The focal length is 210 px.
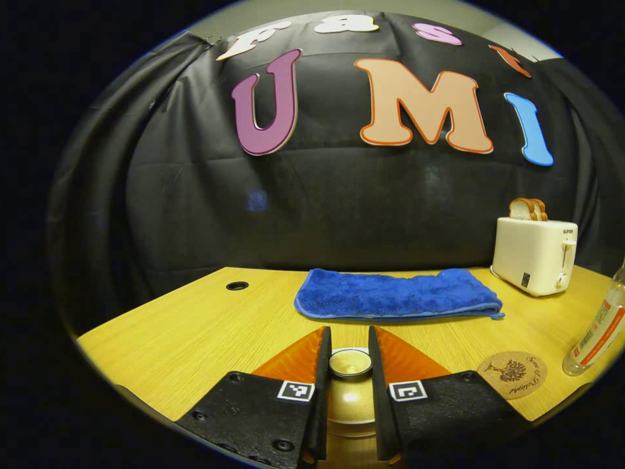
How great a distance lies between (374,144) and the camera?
15.82 inches

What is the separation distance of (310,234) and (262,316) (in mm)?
257

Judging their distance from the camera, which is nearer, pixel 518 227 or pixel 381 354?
pixel 381 354

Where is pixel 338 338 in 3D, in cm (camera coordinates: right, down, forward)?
(2.8, 15.0, 23.4)

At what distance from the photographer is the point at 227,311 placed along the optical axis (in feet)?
1.053

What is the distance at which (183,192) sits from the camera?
0.537 m

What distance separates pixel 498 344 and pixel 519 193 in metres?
0.458

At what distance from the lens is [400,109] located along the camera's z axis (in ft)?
1.198

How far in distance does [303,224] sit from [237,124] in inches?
14.60

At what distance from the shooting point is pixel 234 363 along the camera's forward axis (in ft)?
0.606

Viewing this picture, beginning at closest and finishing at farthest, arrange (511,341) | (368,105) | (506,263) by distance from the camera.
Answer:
(511,341)
(506,263)
(368,105)

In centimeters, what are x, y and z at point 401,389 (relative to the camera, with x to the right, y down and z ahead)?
(3.2, 7.3, 5.7)

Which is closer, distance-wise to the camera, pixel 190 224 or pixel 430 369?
pixel 430 369

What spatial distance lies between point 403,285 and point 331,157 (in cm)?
33.9

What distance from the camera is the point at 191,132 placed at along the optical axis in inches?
19.99

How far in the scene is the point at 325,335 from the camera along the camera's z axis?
0.132 metres

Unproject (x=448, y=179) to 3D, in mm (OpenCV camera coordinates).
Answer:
(299, -146, 381)

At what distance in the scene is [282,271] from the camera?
54.5 cm

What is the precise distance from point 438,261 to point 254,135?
0.582 meters

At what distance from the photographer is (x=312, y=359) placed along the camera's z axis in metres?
0.099

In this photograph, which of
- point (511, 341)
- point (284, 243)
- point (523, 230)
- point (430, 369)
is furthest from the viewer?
point (284, 243)

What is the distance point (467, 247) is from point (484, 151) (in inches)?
11.07

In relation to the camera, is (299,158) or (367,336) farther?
(299,158)
